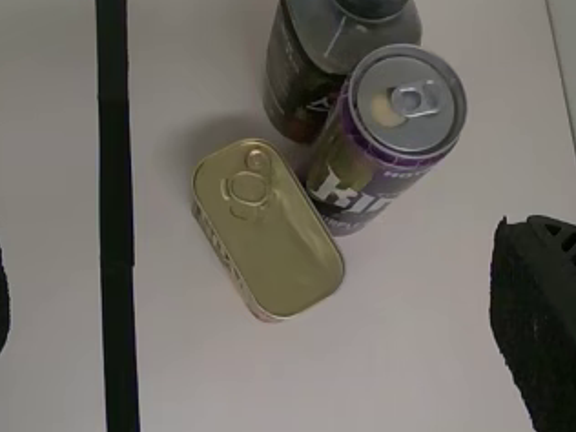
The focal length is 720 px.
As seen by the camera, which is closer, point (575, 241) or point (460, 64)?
point (575, 241)

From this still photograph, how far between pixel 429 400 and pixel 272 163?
17.3 cm

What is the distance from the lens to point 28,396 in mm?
402

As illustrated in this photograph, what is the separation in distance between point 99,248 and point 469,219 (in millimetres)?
235

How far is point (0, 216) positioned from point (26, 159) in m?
0.04

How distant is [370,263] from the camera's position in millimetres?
452

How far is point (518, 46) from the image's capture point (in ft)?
1.67

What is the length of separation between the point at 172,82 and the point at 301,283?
0.16 meters

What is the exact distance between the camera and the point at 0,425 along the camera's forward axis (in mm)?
396

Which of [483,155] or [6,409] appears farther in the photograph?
[483,155]

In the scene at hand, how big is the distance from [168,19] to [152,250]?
15.5 centimetres

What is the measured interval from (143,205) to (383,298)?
0.16 m

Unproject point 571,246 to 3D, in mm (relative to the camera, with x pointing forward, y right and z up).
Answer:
(104, 41, -4)

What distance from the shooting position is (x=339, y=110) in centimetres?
32.6

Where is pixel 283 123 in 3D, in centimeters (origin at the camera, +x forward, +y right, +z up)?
(44.0, -0.3, 5.7)

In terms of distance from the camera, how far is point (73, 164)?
0.44m

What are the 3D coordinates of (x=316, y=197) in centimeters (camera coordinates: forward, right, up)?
(40.0, 1.6, 1.0)

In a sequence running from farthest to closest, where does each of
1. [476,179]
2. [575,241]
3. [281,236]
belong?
[476,179] > [281,236] > [575,241]

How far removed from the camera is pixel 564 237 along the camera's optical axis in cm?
10.4

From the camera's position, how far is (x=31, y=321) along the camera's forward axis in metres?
0.41

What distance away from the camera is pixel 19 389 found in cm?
40.2

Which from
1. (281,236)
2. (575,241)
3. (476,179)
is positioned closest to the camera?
(575,241)
